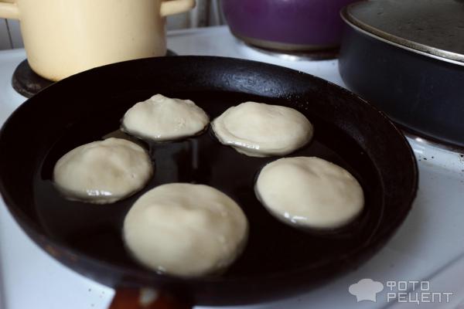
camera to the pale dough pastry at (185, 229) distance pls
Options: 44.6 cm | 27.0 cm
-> 44.6 cm
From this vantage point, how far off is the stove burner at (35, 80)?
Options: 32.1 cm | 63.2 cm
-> 63.2 cm
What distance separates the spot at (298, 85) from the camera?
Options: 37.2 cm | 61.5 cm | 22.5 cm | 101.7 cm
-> 61.5 cm
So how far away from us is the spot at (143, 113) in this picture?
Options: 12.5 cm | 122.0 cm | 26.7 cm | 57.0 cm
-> 57.0 cm
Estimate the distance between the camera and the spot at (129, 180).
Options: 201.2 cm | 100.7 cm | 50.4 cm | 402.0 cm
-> 50.4 cm
